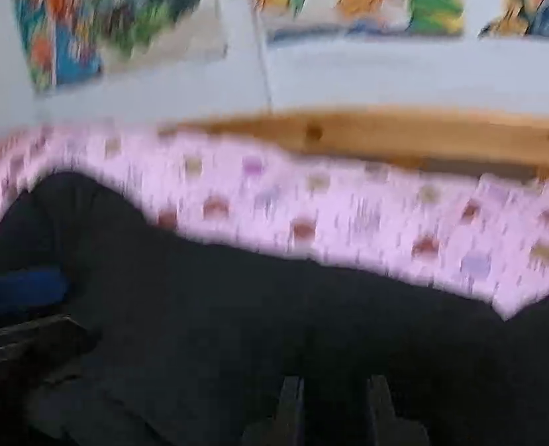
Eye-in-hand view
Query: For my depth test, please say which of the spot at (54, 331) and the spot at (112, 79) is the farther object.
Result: the spot at (112, 79)
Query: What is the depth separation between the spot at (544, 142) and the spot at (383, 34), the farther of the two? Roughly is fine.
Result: 0.08m
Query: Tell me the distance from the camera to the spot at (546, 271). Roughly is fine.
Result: 0.21m
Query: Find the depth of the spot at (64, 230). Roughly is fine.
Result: 0.25m
